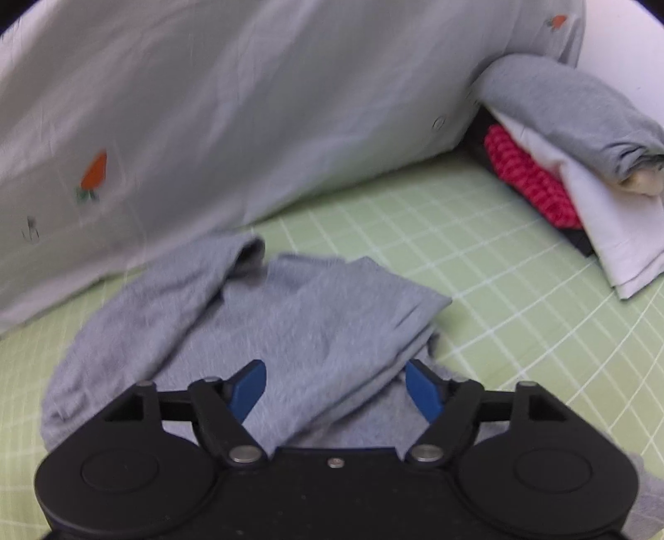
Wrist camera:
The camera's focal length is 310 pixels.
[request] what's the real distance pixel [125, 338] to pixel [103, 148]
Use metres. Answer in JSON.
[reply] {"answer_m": 0.208}
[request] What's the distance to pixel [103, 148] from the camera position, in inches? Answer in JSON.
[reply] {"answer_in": 9.3}
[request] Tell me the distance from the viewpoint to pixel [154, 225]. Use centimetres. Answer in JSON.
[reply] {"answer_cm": 34.5}
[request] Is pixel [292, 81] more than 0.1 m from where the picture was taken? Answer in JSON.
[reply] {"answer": true}
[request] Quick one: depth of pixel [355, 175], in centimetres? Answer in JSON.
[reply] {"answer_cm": 39.2}
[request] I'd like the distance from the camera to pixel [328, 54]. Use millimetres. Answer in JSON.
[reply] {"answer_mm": 255}
